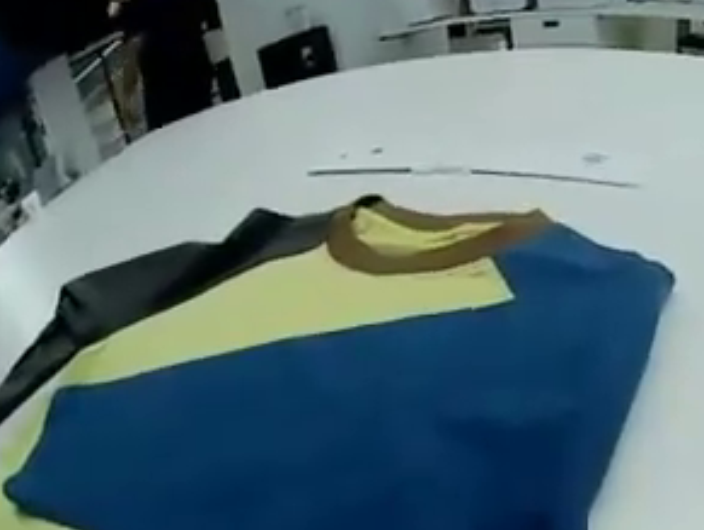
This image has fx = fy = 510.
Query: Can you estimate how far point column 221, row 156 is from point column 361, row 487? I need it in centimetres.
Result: 69.2
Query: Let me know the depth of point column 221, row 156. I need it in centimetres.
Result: 76.1
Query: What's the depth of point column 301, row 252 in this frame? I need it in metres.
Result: 0.314
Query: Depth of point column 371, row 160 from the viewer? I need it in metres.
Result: 0.462
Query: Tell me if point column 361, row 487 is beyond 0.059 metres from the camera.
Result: yep
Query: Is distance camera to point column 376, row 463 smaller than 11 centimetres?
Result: nope
